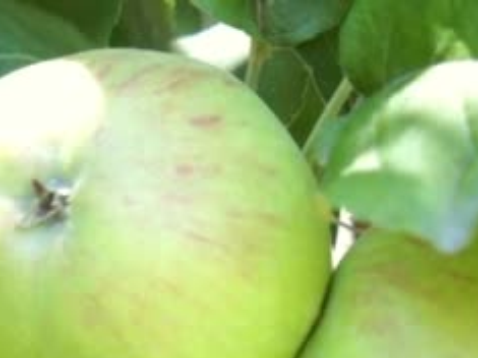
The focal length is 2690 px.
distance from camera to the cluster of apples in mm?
461
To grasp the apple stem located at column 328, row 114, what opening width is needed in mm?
3
